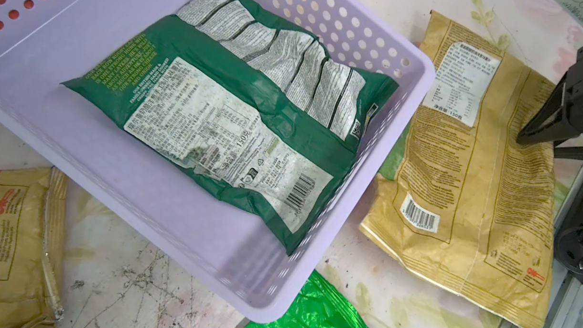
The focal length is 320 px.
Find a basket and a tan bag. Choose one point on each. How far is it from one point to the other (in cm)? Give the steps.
Basket: at (6, 24), depth ~ 28.1 cm
Tan bag: at (458, 217), depth ~ 32.9 cm
Offset in the image plane ~ 44.4 cm
Depth offset = 32.9 - 28.1 = 4.8 cm
Straight-line distance = sqrt(offset in the image plane**2 + depth offset**2) = sqrt(44.4**2 + 4.8**2) = 44.7 cm
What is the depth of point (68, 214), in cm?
27.1
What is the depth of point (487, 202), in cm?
33.4
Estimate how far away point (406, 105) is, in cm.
27.8
